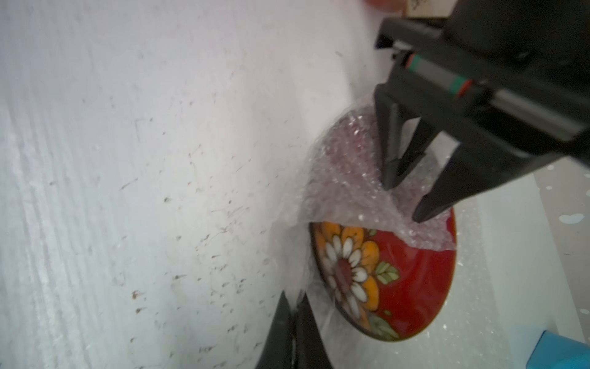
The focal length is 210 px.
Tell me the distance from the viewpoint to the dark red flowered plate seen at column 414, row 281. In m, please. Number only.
0.165

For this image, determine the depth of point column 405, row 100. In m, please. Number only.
0.099

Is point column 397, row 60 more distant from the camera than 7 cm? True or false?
true

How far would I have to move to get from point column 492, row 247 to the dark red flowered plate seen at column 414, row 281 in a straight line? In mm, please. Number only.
191

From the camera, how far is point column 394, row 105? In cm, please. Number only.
11.1

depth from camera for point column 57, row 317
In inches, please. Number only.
3.3

